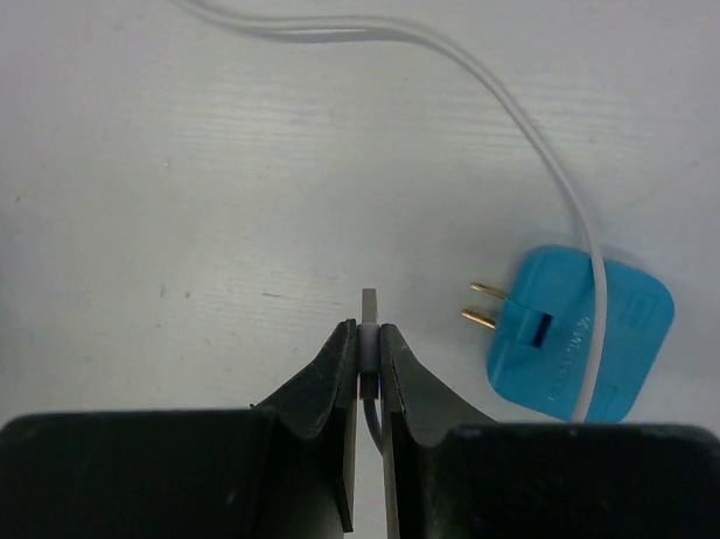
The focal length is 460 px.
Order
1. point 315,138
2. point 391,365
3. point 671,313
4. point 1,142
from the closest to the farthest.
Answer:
1. point 391,365
2. point 671,313
3. point 315,138
4. point 1,142

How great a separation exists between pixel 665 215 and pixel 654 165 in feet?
0.063

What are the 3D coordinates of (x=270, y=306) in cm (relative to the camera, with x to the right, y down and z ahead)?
(-4.4, 1.8, 22.5)

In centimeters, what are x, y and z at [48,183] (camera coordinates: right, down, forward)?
(-16.8, -4.6, 25.0)

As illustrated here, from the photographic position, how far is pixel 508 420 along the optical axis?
0.659 ft

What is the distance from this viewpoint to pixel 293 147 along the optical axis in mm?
206

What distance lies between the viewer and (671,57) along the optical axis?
15.9 centimetres

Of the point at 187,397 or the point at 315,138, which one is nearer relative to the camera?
the point at 315,138

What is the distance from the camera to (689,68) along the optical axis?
158mm

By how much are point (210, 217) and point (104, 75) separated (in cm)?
8.7

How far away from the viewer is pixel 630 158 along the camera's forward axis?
168 millimetres

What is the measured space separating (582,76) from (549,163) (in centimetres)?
3.3

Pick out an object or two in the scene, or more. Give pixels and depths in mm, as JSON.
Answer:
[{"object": "tabletop", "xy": [167, 167], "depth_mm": 227}, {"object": "plug", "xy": [580, 330], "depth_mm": 168}]

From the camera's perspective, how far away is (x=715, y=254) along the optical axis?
166 mm

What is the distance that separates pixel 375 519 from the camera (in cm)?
23.1

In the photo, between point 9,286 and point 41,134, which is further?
point 9,286

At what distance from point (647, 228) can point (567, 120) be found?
5.1 cm

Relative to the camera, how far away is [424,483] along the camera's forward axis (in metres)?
0.047
